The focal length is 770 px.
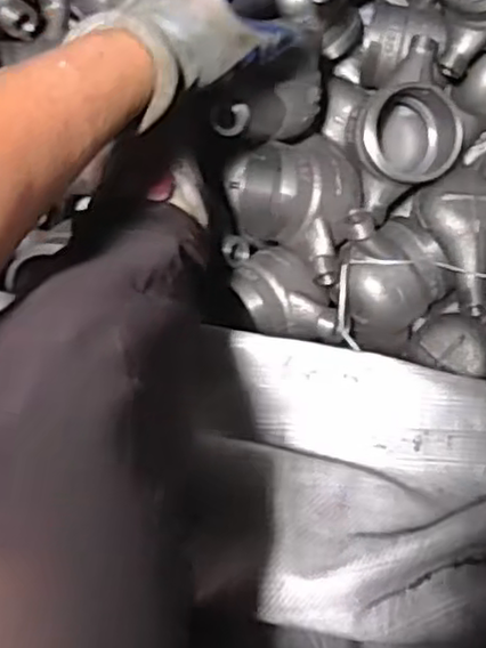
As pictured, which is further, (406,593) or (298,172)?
(298,172)

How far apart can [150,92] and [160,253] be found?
0.275ft

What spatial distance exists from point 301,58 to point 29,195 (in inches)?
11.85

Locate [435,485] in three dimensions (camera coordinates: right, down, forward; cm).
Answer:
(12.8, 10.6, 50.5)

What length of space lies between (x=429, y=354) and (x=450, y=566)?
21.3 cm

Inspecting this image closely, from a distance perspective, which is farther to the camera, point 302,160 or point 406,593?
point 302,160

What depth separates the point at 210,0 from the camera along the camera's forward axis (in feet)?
1.36

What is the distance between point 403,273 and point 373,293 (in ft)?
0.09

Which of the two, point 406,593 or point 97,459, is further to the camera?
point 406,593

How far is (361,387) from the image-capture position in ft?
1.73

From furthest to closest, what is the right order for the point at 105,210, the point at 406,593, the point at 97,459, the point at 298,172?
1. the point at 298,172
2. the point at 105,210
3. the point at 406,593
4. the point at 97,459

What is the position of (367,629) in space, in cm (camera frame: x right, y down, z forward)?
(6.8, 16.2, 41.7)

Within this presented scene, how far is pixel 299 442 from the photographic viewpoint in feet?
1.71

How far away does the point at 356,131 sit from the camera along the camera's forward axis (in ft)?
2.01

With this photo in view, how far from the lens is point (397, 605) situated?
42.0 centimetres

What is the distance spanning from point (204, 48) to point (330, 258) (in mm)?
227

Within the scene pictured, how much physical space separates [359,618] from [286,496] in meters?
0.08

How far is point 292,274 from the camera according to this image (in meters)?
0.60

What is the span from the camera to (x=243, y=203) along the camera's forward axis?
2.071 feet

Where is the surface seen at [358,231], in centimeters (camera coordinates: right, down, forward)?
(8.9, -7.1, 57.4)

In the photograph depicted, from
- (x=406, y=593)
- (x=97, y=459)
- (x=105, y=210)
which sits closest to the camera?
(x=97, y=459)

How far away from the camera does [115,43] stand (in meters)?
0.37

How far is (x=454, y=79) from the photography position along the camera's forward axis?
2.093ft
